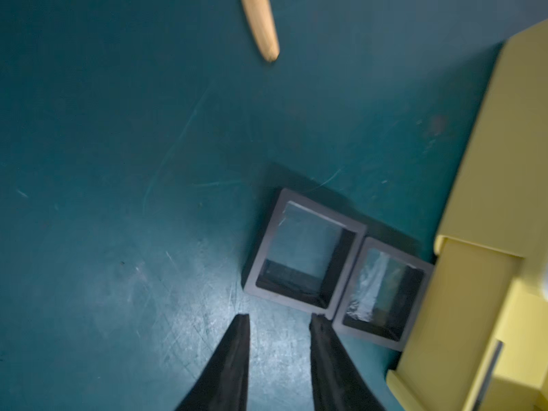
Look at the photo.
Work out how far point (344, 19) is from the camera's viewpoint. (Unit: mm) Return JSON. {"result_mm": 161}
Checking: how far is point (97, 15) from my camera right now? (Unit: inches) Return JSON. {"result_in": 5.3}
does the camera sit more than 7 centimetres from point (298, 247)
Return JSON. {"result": true}
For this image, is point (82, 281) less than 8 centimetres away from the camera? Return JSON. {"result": false}
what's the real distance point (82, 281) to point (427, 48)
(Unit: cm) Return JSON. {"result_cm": 29.0}
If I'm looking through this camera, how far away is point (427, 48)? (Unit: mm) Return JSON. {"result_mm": 176}
